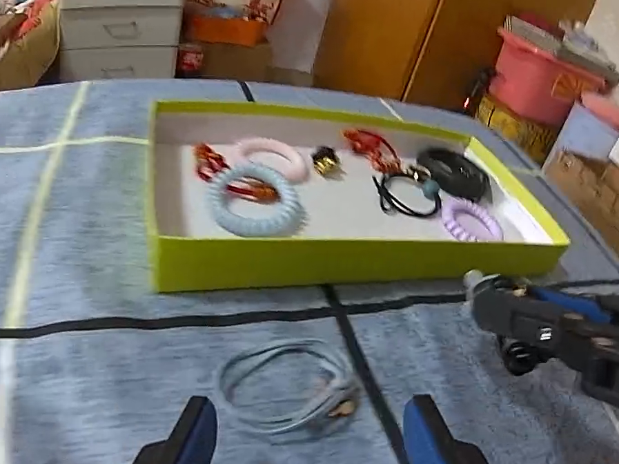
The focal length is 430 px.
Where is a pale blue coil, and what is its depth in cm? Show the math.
Position in the image: (288, 215)
Endpoints: (209, 200), (299, 200)
Size in the image = 299 - 209 = 90 px
Actual size ≈ 5.2 cm
Depth = focal length × actual size / size in the image = 430 × 5.2 / 90 = 24.8 cm
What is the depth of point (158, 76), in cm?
118.7
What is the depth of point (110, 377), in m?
0.155
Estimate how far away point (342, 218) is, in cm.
26.4
